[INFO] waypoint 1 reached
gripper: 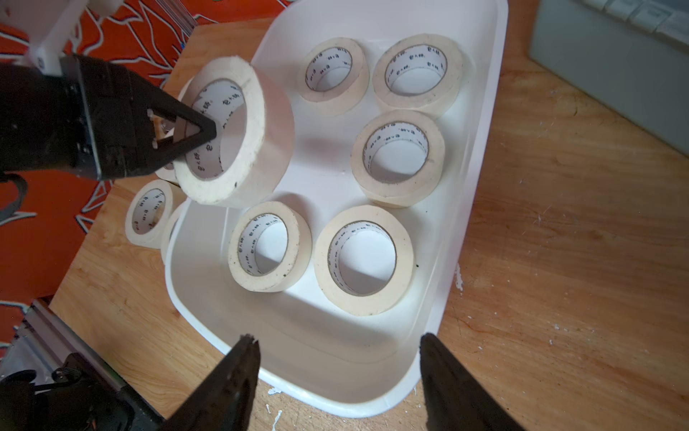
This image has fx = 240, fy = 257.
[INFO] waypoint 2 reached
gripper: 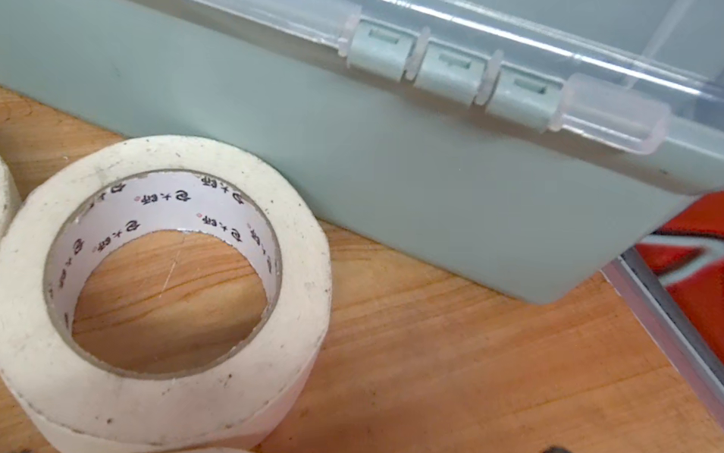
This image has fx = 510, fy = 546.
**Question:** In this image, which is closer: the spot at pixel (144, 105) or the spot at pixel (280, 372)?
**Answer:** The spot at pixel (280, 372)

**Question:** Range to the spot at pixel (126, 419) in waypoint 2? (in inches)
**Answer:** 5.6 inches

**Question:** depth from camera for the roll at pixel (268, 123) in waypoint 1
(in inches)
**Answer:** 7.5 inches

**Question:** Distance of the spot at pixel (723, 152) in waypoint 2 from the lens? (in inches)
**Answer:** 5.7 inches

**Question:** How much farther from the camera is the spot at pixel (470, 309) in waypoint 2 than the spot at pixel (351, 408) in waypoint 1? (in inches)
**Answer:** 1.9 inches

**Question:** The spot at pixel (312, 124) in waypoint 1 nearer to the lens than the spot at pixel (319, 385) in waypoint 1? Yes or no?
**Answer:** No

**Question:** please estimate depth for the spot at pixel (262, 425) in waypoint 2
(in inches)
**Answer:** 6.4 inches

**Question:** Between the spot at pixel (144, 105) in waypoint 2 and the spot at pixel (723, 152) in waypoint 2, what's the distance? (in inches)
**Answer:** 7.8 inches

